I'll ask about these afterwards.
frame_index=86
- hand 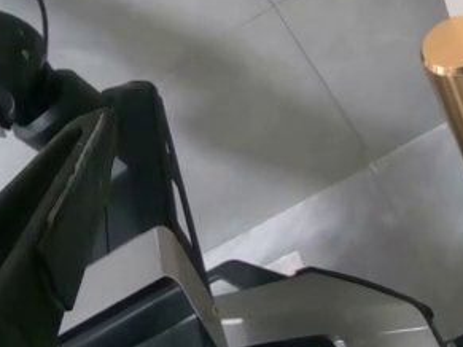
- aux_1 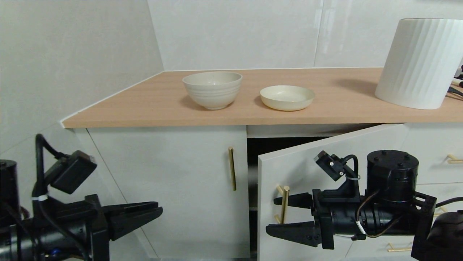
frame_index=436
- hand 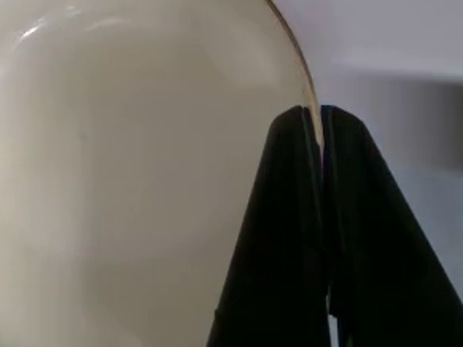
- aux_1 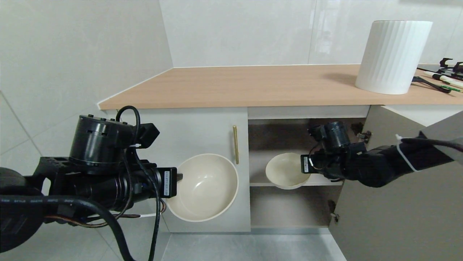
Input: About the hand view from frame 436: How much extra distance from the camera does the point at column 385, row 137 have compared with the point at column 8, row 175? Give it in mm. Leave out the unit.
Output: 435
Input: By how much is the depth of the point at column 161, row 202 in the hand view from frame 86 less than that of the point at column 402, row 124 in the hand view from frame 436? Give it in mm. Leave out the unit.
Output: 147
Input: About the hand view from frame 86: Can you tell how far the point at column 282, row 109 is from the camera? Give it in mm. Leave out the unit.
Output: 855
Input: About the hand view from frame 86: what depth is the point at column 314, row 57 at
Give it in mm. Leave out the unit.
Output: 782
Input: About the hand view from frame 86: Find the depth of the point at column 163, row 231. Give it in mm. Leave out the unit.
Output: 445
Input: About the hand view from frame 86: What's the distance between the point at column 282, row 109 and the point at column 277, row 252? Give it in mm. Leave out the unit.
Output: 321
